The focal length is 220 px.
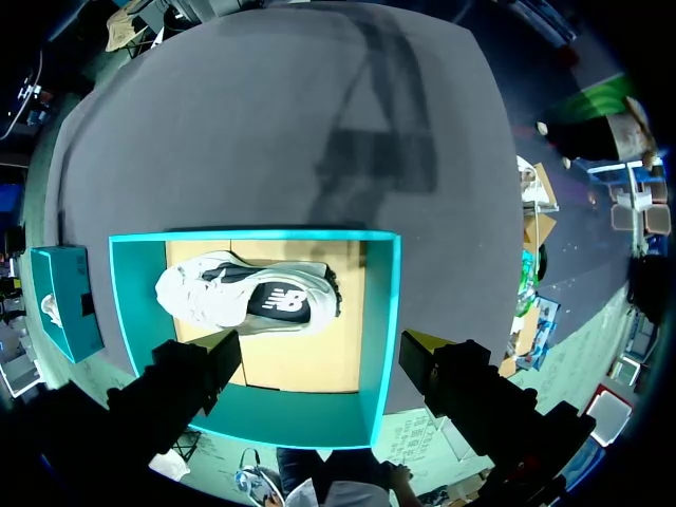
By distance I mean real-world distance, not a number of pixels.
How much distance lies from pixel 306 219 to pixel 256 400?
1.074ft

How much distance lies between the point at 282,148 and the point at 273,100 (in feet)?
0.332

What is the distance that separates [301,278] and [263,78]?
37.0 centimetres

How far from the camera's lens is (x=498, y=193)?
1.112ft

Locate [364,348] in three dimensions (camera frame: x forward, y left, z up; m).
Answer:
(0.324, -0.054, -0.148)

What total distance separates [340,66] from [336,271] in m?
0.380

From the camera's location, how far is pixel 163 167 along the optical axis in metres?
0.322

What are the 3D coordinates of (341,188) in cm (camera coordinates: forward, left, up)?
(33.3, -1.8, 9.8)

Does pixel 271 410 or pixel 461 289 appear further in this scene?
pixel 461 289

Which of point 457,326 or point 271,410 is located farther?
point 457,326

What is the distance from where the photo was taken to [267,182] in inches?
12.99

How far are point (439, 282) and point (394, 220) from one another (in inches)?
5.32

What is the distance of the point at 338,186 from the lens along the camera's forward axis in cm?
33.3

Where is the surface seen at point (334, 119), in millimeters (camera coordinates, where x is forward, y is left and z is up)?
(323, -7, 219)

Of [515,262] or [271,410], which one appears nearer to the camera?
[271,410]

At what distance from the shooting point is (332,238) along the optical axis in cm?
20.0

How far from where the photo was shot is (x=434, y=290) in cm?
35.1

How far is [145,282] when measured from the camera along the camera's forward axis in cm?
27.1

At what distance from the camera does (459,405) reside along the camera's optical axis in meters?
0.050

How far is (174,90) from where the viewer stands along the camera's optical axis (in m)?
0.304

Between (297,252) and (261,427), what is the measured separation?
288mm
